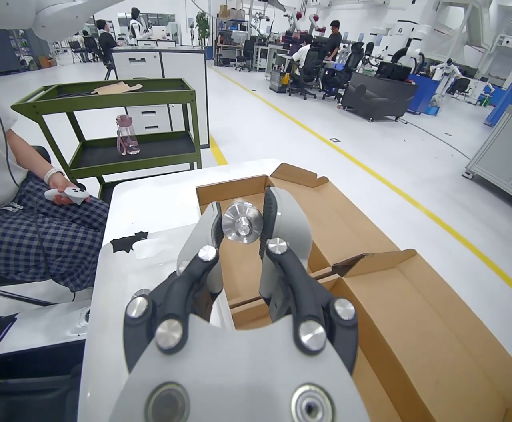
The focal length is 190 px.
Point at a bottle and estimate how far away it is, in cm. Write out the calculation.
Pixel: (127, 140)
Edges: (120, 115), (129, 154)
Size in pixels = √((129 − 120)² + (154 − 115)²) = 40 px
Real size ≈ 21.7 cm
Depth = focal length × real size ÷ size in pixels = 190 × 21.7 ÷ 40 = 103.1 cm
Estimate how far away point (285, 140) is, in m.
2.29
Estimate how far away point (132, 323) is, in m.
0.07
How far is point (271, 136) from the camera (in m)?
2.37
